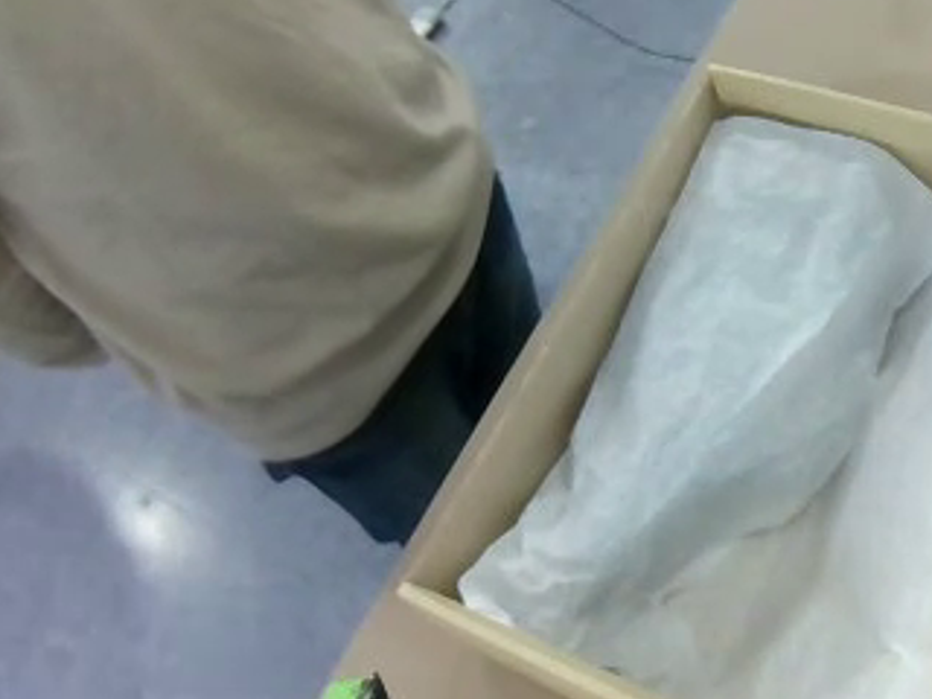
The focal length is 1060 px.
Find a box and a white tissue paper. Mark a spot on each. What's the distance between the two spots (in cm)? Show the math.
Box: pixel (522, 435), depth ≈ 51.8 cm
White tissue paper: pixel (735, 377), depth ≈ 47.3 cm
Offset across the image ≈ 10.4 cm
Depth offset = 51.8 − 47.3 = 4.5 cm
Straight-line distance = √(offset across the image² + depth offset²) = √(10.4² + 4.5²) = 11.3 cm
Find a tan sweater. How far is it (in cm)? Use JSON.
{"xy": [30, 13], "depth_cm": 44.3}
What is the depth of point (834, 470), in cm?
56.5
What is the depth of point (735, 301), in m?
0.494
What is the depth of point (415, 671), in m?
0.560
